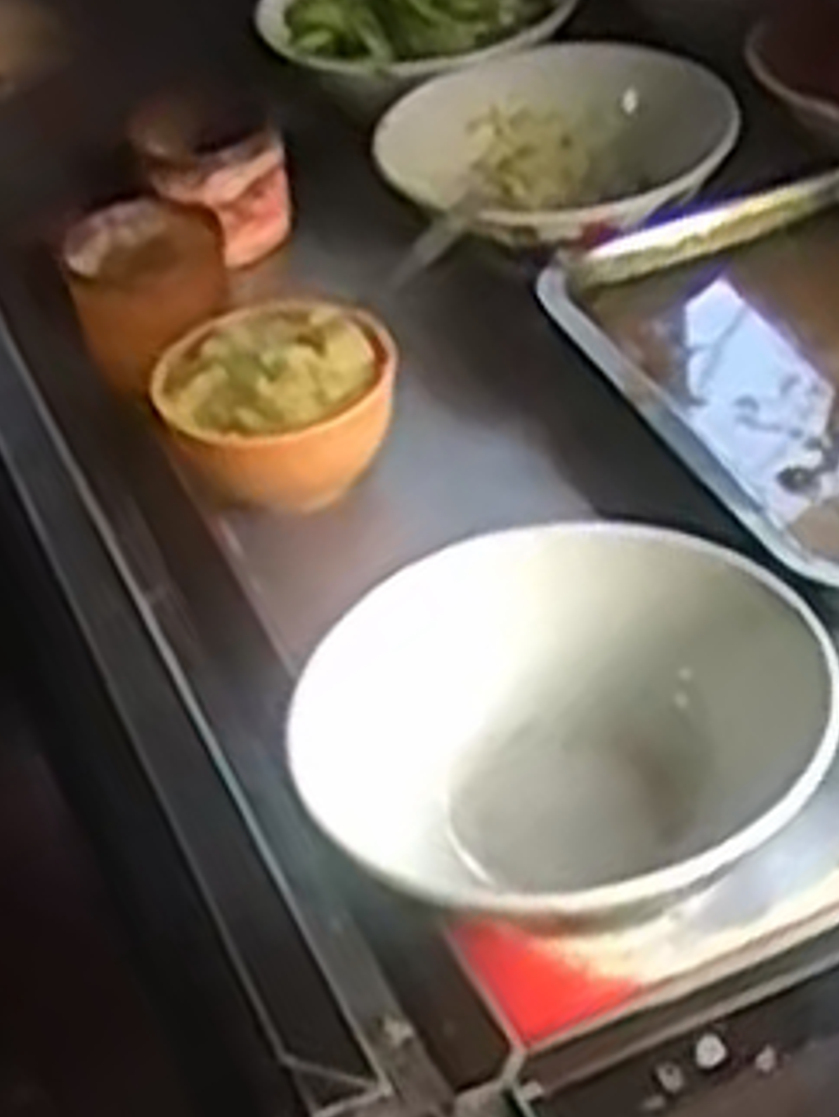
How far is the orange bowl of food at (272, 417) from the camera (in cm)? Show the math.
Endpoints: (149, 401), (394, 401)
True size ≈ 9.0 cm
Size in pixels = 394 - 149 = 245 px
Focal length ≈ 2170 px
Depth = focal length * true size / size in pixels = 2170 * 9.0 / 245 = 79.7 cm
